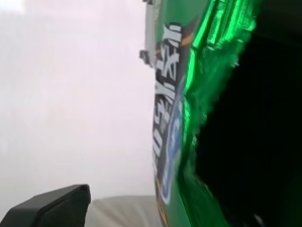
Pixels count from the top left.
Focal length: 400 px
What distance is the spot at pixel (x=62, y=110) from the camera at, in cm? 87.0
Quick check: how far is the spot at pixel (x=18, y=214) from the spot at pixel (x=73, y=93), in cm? 79.2
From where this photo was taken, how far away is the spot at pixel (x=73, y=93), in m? 0.856
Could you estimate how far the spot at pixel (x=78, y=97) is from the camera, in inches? 34.0
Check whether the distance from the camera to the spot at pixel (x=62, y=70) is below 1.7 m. Yes
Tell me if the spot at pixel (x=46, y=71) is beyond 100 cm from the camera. No
